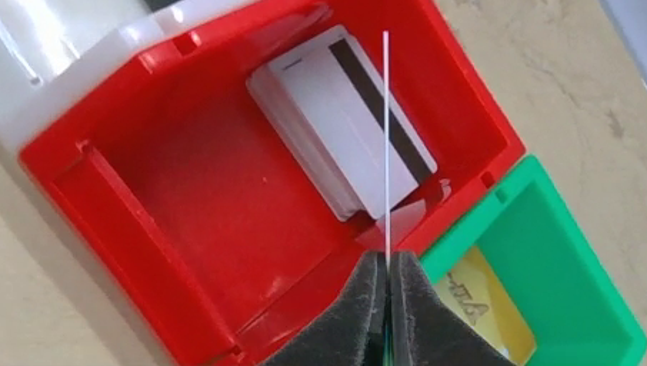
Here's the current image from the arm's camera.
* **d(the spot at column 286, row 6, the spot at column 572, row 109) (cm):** 28.2
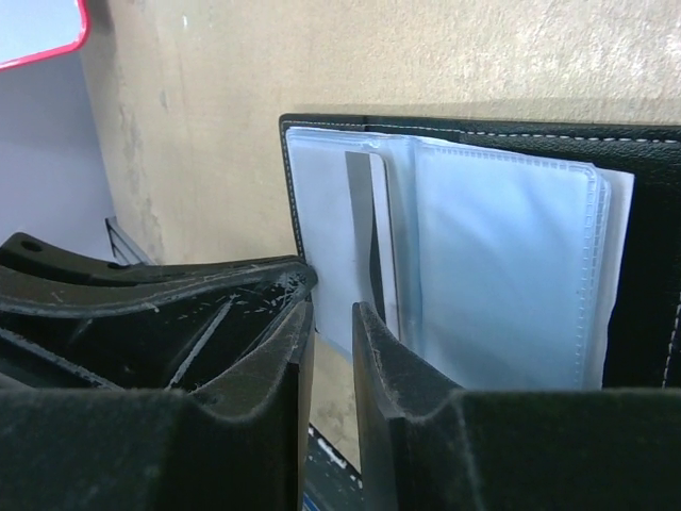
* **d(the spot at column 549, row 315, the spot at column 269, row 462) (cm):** 6.8
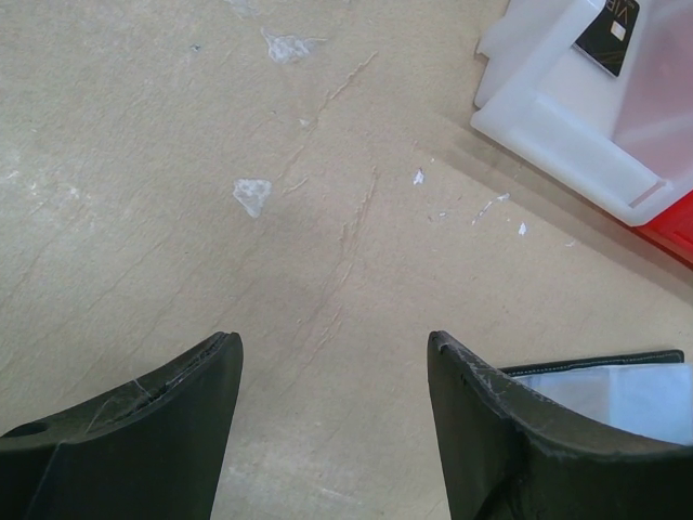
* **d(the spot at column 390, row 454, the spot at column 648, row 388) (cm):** 17.6
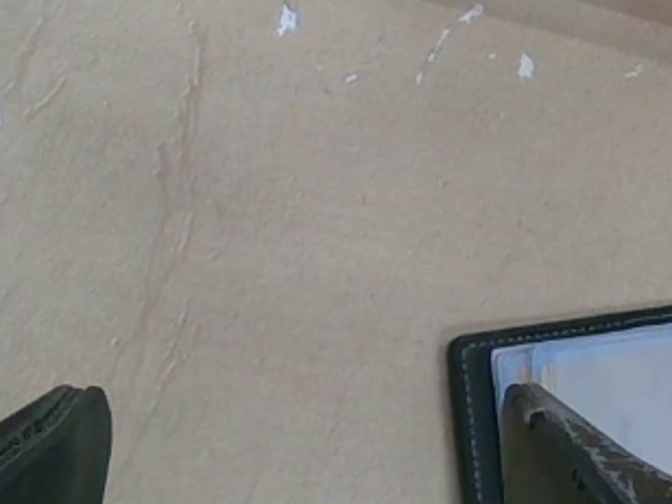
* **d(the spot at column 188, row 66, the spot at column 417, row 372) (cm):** 10.1
